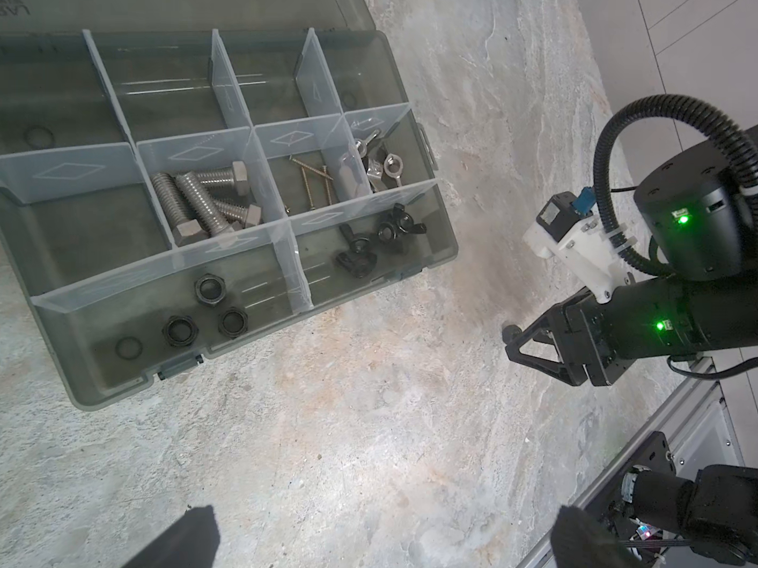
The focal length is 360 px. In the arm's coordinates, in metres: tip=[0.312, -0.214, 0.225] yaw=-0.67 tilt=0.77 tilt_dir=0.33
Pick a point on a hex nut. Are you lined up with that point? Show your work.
Hex nut: pixel (211, 290)
Going straight down, the gripper lands at: (252, 431)
Offset right in the image ≈ -0.037 m
Offset up in the image ≈ 0.102 m
Image right, in the arm's axes = (cos(yaw), sin(yaw)) = (cos(-0.67), sin(-0.67)) = (0.784, -0.621)
Image up, in the arm's axes = (-sin(yaw), cos(yaw)) = (0.621, 0.784)
Move = offset right * image right + offset up * image up = -0.037 * (0.784, -0.621) + 0.102 * (0.621, 0.784) = (0.034, 0.103) m
Goal = tip + move = (0.312, -0.214) + (0.034, 0.103) = (0.346, -0.111) m
Length of the move = sqrt(0.034^2 + 0.103^2) = 0.108 m
Lined up (within 0.02 m)? 0.108 >= 0.02, so no
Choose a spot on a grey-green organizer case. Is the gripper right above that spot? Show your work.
Grey-green organizer case: pixel (82, 112)
Going straight down, the gripper lands at: (252, 431)
Offset right in the image ≈ -0.125 m
Offset up in the image ≈ 0.211 m
Image right, in the arm's axes = (cos(yaw), sin(yaw)) = (cos(-0.67), sin(-0.67)) = (0.784, -0.621)
Image up, in the arm's axes = (-sin(yaw), cos(yaw)) = (0.621, 0.784)
Move = offset right * image right + offset up * image up = -0.125 * (0.784, -0.621) + 0.211 * (0.621, 0.784) = (0.033, 0.243) m
Goal = tip + move = (0.312, -0.214) + (0.033, 0.243) = (0.345, 0.029) m
Length of the move = sqrt(0.033^2 + 0.243^2) = 0.245 m
Lined up (within 0.02 m)? 0.245 >= 0.02, so no
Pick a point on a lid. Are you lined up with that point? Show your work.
Lid: pixel (24, 5)
Going straight down, the gripper lands at: (252, 431)
Offset right in the image ≈ -0.155 m
Offset up in the image ≈ 0.262 m
Image right, in the arm's axes = (cos(yaw), sin(yaw)) = (cos(-0.67), sin(-0.67)) = (0.784, -0.621)
Image up, in the arm's axes = (-sin(yaw), cos(yaw)) = (0.621, 0.784)
Move = offset right * image right + offset up * image up = -0.155 * (0.784, -0.621) + 0.262 * (0.621, 0.784) = (0.041, 0.302) m
Goal = tip + move = (0.312, -0.214) + (0.041, 0.302) = (0.353, 0.088) m
Length of the move = sqrt(0.041^2 + 0.302^2) = 0.305 m
Lined up (within 0.02 m)? 0.305 >= 0.02, so no
